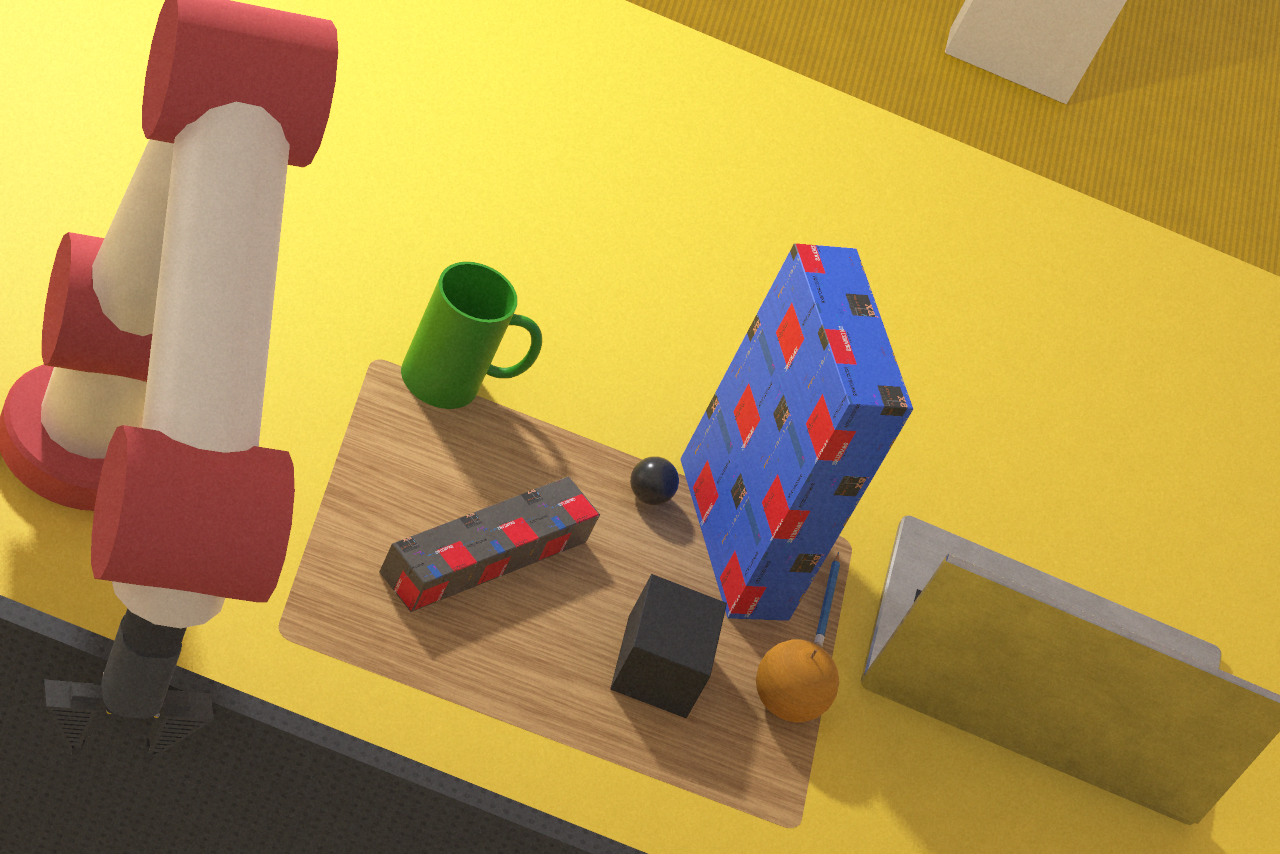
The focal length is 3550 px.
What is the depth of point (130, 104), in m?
3.23
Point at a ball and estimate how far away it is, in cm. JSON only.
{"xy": [654, 480], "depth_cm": 308.1}
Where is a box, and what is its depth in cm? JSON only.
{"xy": [488, 543], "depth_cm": 296.0}
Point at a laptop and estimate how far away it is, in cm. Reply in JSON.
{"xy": [1062, 675], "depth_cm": 296.4}
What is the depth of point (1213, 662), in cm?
320.5
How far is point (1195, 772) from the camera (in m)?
3.01
